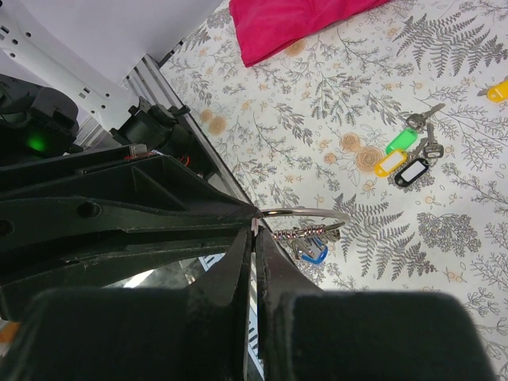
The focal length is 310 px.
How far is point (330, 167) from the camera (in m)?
0.475
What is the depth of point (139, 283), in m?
0.583
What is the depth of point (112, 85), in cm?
46.0
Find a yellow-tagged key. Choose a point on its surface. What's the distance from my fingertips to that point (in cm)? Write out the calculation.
Where the fingertips would meet: pixel (255, 232), depth ≈ 14.9 cm
Yellow-tagged key: pixel (398, 156), depth ≈ 42.8 cm
Ahead = object depth − fingertip depth = 42.8 − 14.9 = 27.9 cm
Right of the fingertips ≈ 19.6 cm
Down from the fingertips ≈ -7.0 cm
Total distance = √(ahead² + right² + down²) = √(27.9² + 19.6² + (-7.0)²) = 34.8 cm
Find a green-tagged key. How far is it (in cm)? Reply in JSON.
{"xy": [408, 136], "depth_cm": 43.2}
